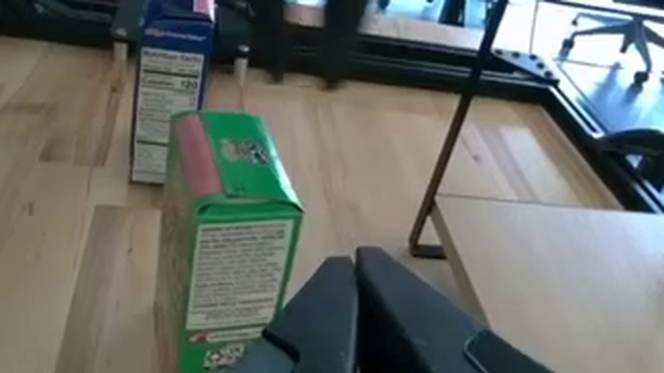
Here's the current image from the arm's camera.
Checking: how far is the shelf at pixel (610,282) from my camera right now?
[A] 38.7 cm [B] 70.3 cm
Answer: A
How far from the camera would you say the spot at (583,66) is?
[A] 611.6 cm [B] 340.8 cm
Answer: B
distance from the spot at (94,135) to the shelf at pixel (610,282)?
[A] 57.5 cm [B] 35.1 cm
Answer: B
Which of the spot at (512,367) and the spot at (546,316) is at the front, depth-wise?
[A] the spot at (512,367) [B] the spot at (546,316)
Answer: A
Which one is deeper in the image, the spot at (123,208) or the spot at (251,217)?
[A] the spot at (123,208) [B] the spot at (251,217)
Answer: A
